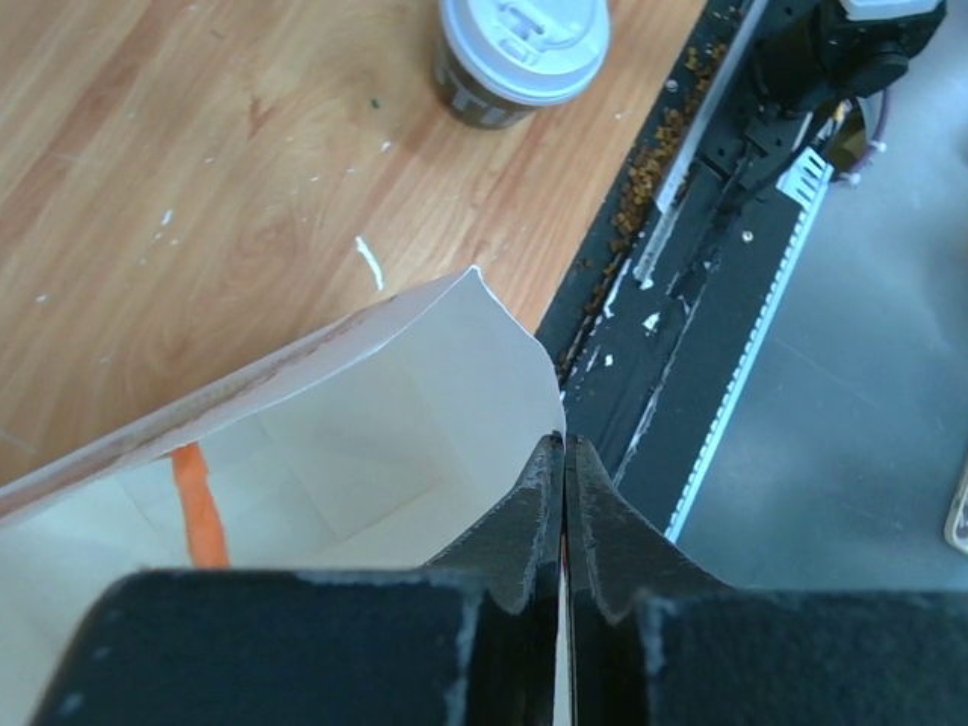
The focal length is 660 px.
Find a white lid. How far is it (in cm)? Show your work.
Location: (530, 44)
Edge pixels: (452, 52), (607, 52)
Span in pixels = 607 - 452 = 155 px
Actual span ≈ 7.9 cm
Depth = focal length × actual span / span in pixels = 660 × 7.9 / 155 = 33.6 cm
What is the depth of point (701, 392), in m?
0.479
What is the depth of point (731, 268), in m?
0.492
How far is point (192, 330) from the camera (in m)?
0.350
